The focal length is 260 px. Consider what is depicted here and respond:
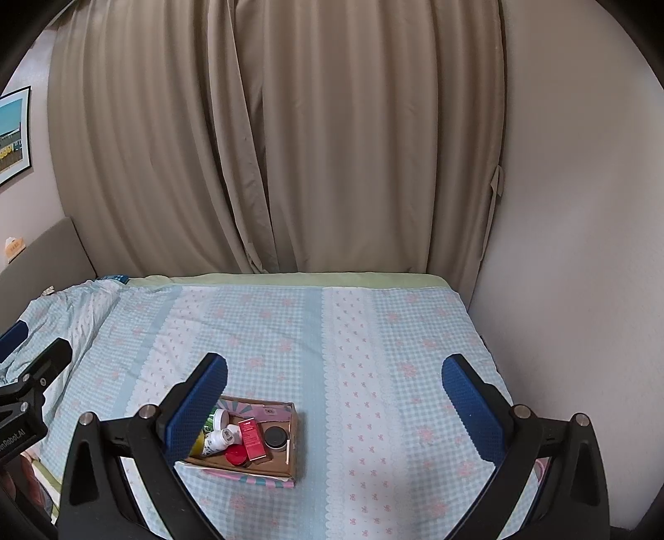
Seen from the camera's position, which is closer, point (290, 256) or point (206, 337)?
point (206, 337)

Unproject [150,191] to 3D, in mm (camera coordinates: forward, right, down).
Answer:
(788, -741, -371)

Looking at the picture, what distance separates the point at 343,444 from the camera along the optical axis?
467 millimetres

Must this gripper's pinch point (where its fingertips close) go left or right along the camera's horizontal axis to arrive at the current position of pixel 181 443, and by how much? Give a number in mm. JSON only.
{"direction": "left", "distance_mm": 52}

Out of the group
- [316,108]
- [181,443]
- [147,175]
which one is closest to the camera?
[181,443]

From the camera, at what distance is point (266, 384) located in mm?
592

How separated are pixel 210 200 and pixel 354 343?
729mm

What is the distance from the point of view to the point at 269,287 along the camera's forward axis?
2.869 ft

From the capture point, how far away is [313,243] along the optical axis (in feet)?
3.080

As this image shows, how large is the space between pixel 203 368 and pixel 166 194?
1005mm

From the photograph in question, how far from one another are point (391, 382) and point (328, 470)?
266 millimetres

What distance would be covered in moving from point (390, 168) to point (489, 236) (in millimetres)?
456

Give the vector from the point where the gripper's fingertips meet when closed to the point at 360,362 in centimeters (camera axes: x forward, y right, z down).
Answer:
(51.0, 7.4, 17.1)

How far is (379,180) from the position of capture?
765 millimetres

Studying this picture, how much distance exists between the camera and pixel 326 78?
58.2 centimetres

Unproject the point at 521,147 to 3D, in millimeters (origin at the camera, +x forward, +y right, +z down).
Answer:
(530, 580, -413)

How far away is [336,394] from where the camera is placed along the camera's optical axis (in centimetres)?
56.9

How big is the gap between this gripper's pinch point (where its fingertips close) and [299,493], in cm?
46.3

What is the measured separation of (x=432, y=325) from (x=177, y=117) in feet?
3.705

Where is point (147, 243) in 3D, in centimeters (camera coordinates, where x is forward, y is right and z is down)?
(92.3, -84.3, -17.8)

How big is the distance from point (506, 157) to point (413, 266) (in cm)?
57.0

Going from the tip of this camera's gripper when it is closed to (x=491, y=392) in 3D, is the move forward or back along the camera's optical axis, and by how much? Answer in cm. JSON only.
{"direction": "back", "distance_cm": 5.5}

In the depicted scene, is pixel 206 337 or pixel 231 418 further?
pixel 206 337

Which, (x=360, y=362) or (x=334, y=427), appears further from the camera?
(x=360, y=362)

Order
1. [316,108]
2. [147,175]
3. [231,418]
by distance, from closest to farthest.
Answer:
[231,418] → [316,108] → [147,175]

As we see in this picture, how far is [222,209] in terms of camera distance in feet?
2.742

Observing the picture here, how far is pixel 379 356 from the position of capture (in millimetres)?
652
